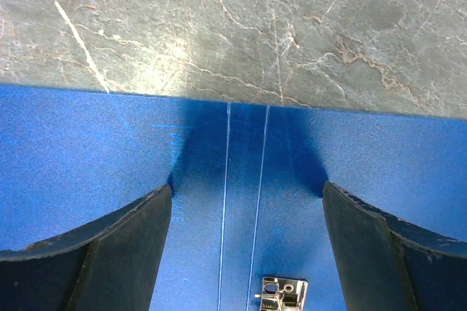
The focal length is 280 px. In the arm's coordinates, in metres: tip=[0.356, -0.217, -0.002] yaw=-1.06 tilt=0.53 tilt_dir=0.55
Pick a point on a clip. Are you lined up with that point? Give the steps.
Clip: at (282, 292)
Where the gripper would land: (246, 191)
Gap right in the image ≈ 0.021 m
Gap up in the image ≈ -0.067 m
Image right, in the arm's axes = (cos(yaw), sin(yaw)) = (cos(-1.06), sin(-1.06)) = (0.489, -0.872)
Image up, in the arm's axes = (-sin(yaw), cos(yaw)) = (0.872, 0.489)
Move = gap right * image right + gap up * image up = 0.021 * (0.489, -0.872) + (-0.067) * (0.872, 0.489) = (-0.048, -0.051) m
Goal = tip + move = (0.356, -0.217) + (-0.048, -0.051) = (0.308, -0.268) m
Distance to move = sqrt((-0.048)^2 + (-0.051)^2) = 0.070 m
Lined up (within 0.02 m)? 0.070 >= 0.02, so no
